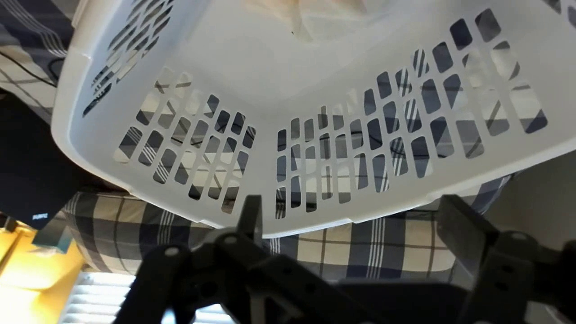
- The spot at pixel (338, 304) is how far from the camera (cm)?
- Around 7.7 centimetres.
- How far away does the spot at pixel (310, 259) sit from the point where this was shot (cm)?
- 95.0 centimetres from the camera.
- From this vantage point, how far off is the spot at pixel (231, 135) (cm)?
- About 63.6 centimetres from the camera.
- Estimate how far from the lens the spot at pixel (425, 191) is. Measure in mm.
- I'd estimate 429 millimetres.
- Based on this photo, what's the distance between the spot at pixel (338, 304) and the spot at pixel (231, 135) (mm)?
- Straight line: 580 millimetres.
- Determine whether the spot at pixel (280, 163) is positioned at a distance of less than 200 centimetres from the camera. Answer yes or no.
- yes
